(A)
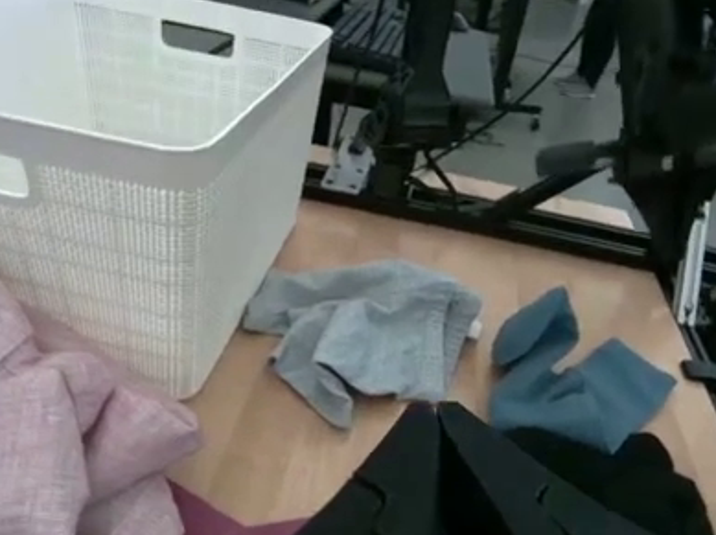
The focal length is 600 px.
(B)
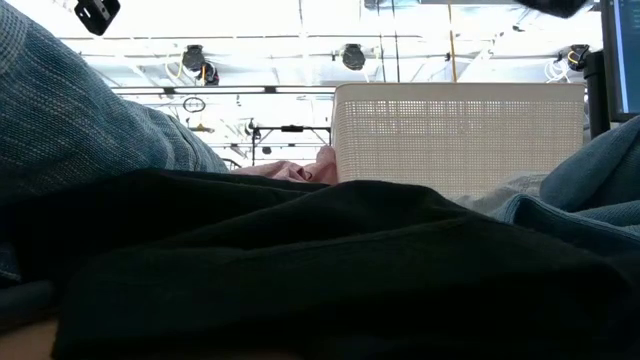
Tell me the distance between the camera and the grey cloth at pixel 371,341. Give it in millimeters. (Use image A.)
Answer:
about 507 millimetres
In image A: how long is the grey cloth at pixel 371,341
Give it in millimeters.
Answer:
about 185 millimetres
